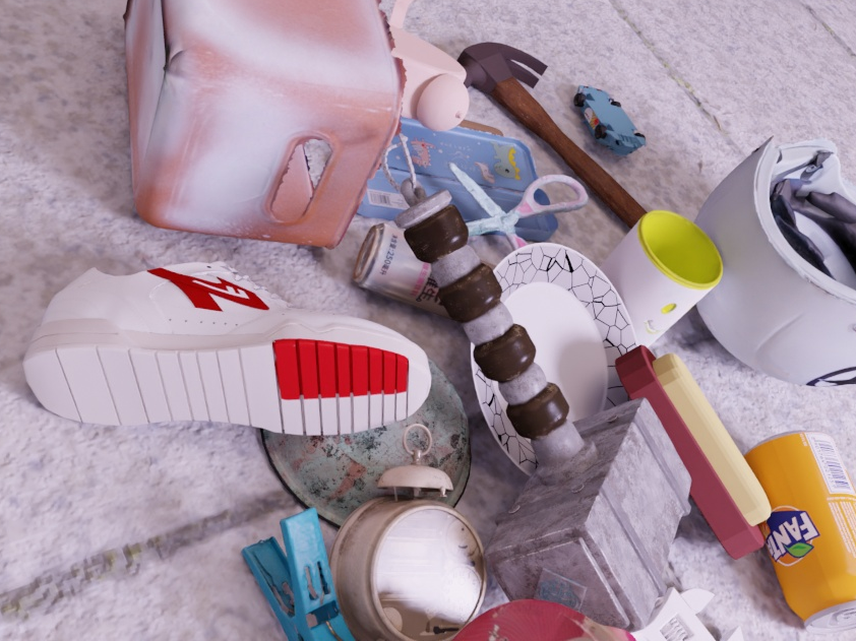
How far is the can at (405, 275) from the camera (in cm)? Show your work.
Edges: (351, 278), (445, 311)
True size ≈ 7.9 cm
Size in pixels = √((445 − 351)² + (311 − 278)²) = 100 px
Focal length ≈ 930 px
Distance from the camera = focal length × true size ÷ size in pixels = 930 × 7.9 ÷ 100 = 73.5 cm
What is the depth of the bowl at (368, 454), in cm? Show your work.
Edges: (286, 489), (467, 416)
True size ≈ 13.4 cm
Size in pixels = √((467 − 286)² + (489 − 416)²) = 195 px
Distance from the camera = focal length × true size ÷ size in pixels = 930 × 13.4 ÷ 195 = 63.9 cm
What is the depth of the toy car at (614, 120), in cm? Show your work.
Edges: (581, 86), (631, 153)
True size ≈ 9.2 cm
Size in pixels = √((631 − 581)² + (153 − 86)²) = 84 px
Distance from the camera = focal length × true size ÷ size in pixels = 930 × 9.2 ÷ 84 = 101.9 cm
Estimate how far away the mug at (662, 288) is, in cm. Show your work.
Edges: (628, 314), (710, 238)
True size ≈ 9.6 cm
Size in pixels = √((710 − 628)² + (314 − 238)²) = 112 px
Distance from the camera = focal length × true size ÷ size in pixels = 930 × 9.6 ÷ 112 = 79.7 cm
